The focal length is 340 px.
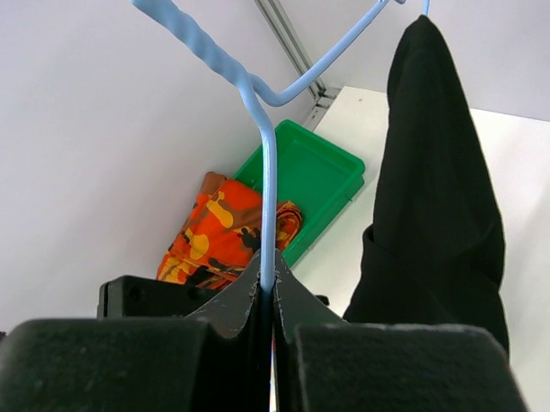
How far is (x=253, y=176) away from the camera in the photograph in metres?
0.766

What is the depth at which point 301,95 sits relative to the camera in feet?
2.723

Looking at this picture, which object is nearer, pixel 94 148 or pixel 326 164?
pixel 94 148

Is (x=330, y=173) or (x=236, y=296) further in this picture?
(x=330, y=173)

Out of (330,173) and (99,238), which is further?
(330,173)

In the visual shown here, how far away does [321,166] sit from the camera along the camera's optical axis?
71.4 cm

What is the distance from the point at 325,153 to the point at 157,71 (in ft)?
1.141

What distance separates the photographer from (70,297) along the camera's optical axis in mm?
631

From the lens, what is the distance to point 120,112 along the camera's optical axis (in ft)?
1.858

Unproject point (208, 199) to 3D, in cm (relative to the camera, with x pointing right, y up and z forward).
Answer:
(-13.8, 1.9, 69.9)

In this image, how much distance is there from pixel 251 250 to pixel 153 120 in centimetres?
30.0

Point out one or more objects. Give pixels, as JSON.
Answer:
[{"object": "hanger", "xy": [269, 172]}]

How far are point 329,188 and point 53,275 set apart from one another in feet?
1.758

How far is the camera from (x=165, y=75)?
23.38 inches

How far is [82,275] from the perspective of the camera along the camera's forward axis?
63.0 cm

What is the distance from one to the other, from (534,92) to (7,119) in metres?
0.770

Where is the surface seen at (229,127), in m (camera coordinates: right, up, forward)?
(-0.099, 0.176, 0.727)

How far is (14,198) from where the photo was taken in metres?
0.511
